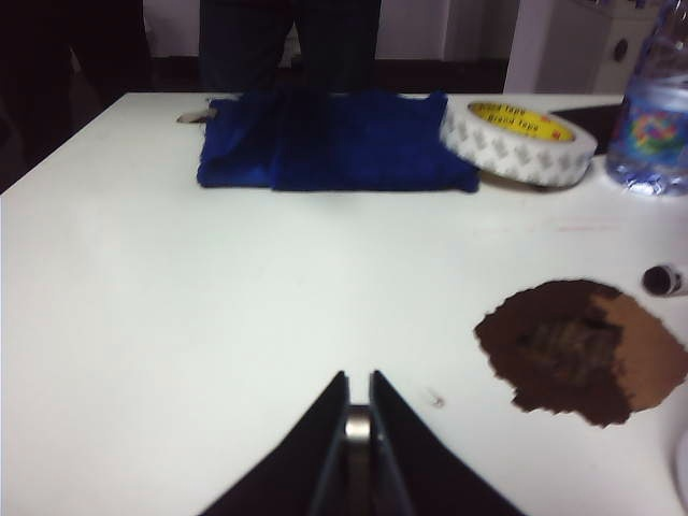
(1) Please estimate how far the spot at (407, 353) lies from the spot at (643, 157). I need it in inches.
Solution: About 9.3 inches.
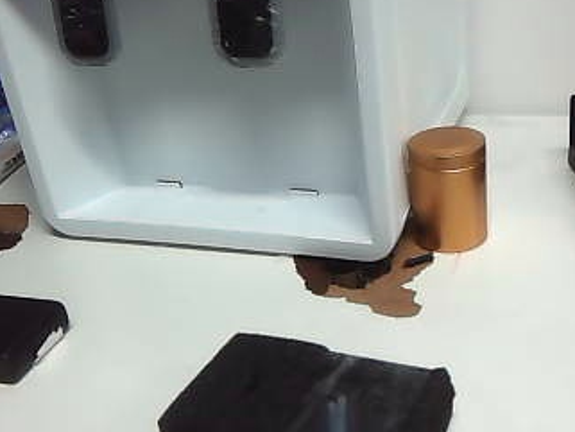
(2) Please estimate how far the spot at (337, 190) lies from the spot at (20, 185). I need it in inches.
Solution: About 11.0 inches.
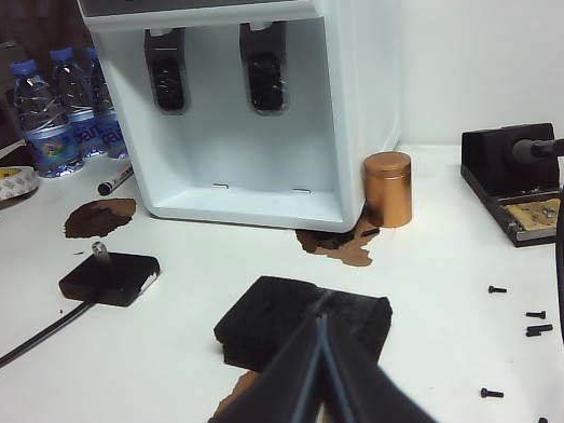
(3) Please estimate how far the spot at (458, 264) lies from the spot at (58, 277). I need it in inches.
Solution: About 14.8 inches.
